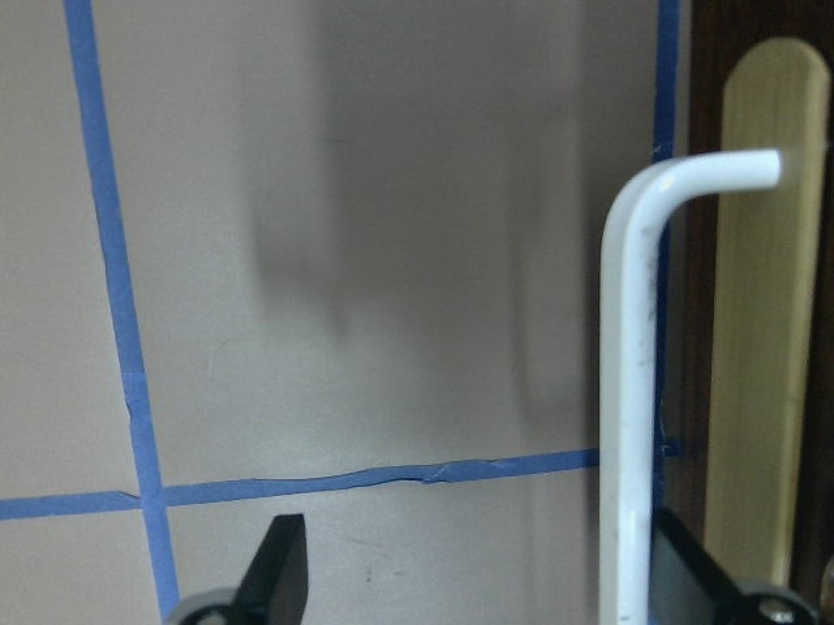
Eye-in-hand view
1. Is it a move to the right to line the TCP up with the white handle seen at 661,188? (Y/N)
Y
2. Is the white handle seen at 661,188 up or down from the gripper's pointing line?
It's up.
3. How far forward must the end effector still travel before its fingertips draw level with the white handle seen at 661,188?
1.1 centimeters from the fingertips.
